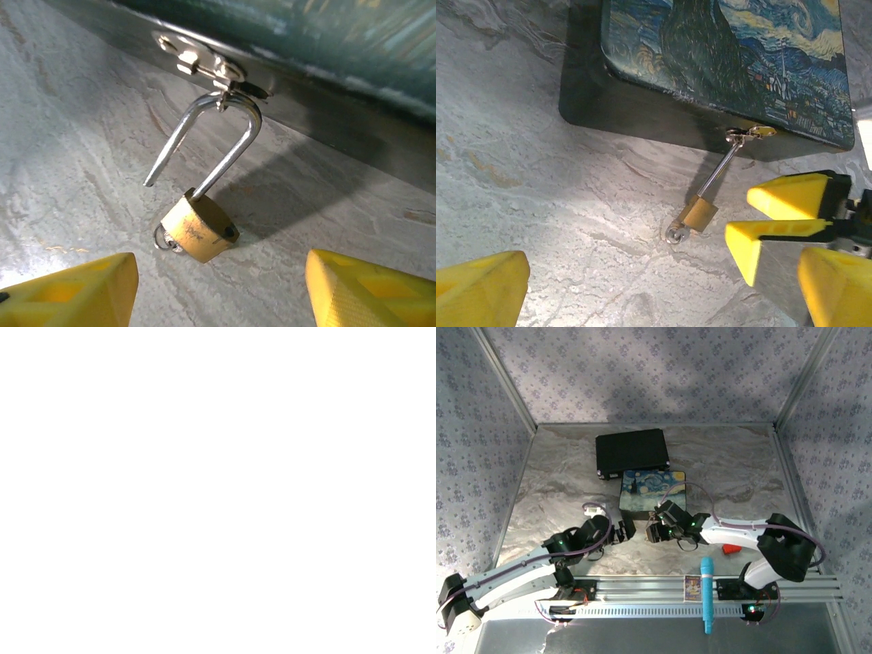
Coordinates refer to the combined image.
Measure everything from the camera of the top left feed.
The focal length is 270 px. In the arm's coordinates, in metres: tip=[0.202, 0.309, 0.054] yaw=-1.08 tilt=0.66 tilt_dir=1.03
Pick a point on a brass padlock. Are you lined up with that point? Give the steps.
Brass padlock: pixel (198, 228)
Where the gripper would land if it went straight down: (249, 245)
Gap right in the picture ~ -0.015 m
Gap up in the picture ~ 0.010 m
Picture right, in the arm's axes = (cos(yaw), sin(yaw)) = (cos(-1.08), sin(-1.08)) = (0.471, -0.882)
Picture up, in the arm's axes = (-sin(yaw), cos(yaw)) = (0.882, 0.471)
Move = gap right * picture right + gap up * picture up = -0.015 * (0.471, -0.882) + 0.010 * (0.882, 0.471) = (0.002, 0.018) m
Target = tip + move = (0.202, 0.309) + (0.002, 0.018) = (0.204, 0.327) m
Distance to move = sqrt(0.002**2 + 0.018**2) = 0.018 m
Lined up (within 0.02 m)? 0.018 < 0.02, so yes
